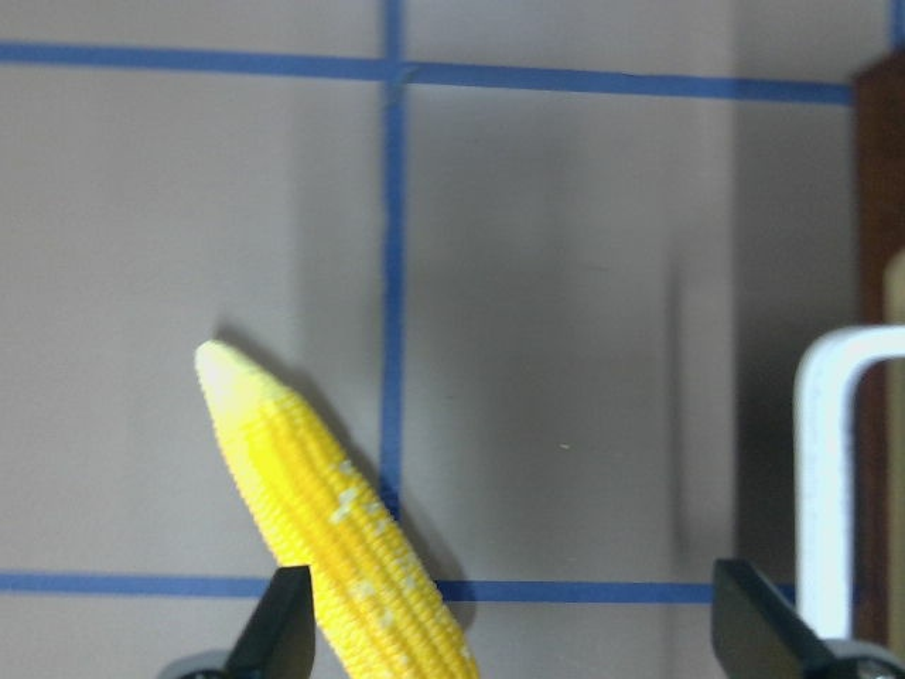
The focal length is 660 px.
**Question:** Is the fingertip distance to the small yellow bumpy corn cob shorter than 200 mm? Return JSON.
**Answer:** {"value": true}

